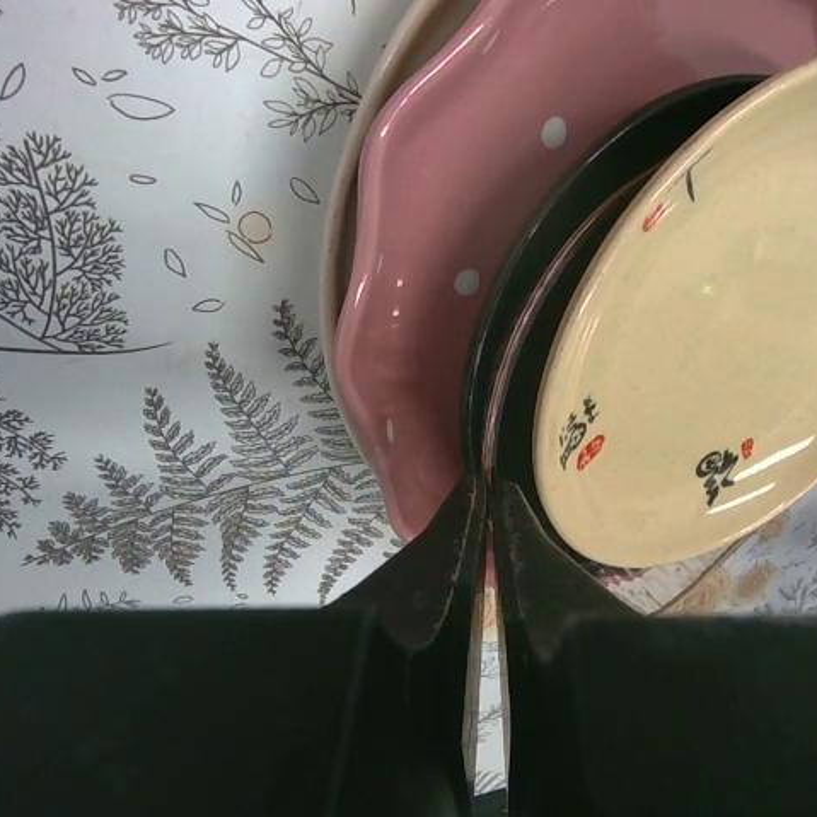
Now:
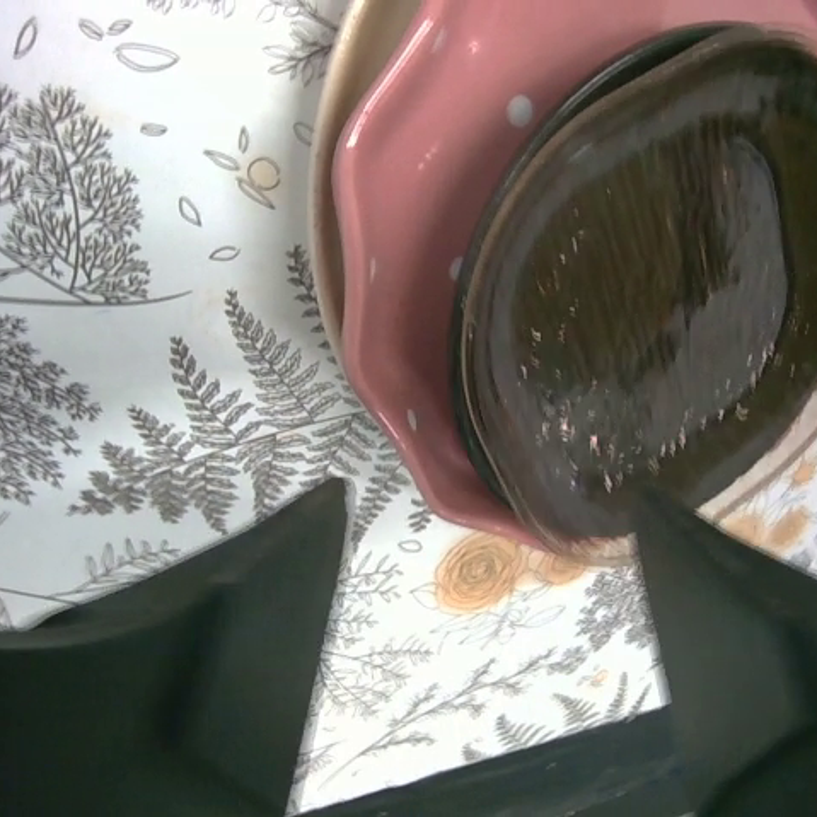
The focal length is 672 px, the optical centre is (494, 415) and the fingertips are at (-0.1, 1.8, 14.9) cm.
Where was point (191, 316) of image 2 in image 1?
[169, 367]
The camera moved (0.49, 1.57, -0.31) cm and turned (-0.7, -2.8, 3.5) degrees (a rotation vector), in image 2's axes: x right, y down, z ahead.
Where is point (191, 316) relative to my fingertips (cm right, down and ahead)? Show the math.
Match in image 1: (169, 367)
Lens distortion: small
Corrected for the turn = (169, 367) rotated by (0.7, 2.8, -3.5) degrees = (206, 378)
Parallax in y = 378 − 316 = 62 px
Pixels from centre = 378 − 415 = -37 px
Depth = (focal length × move down − pixels from centre × move ahead) ÷ parallax = (672 × 1.57 − (-37) × (-0.31)) ÷ 62 = (1055.04 − 11.47) ÷ 62 = 1043.57 ÷ 62 = 16.8 cm
Right of the camera = (x − centre x) × depth ÷ focal length = (191 − 494) × 16.8 ÷ 672 = -7.6 cm
Down from the camera = (y − centre y) × depth ÷ focal length = (316 − 415) × 16.8 ÷ 672 = -2.5 cm
Offset = (right, down, depth) − fingertips = (-7.6, -2.5, 16.8) − (-0.1, 1.8, 14.9) = (-7.5, -4.3, 1.9) cm
Between the fingers? no
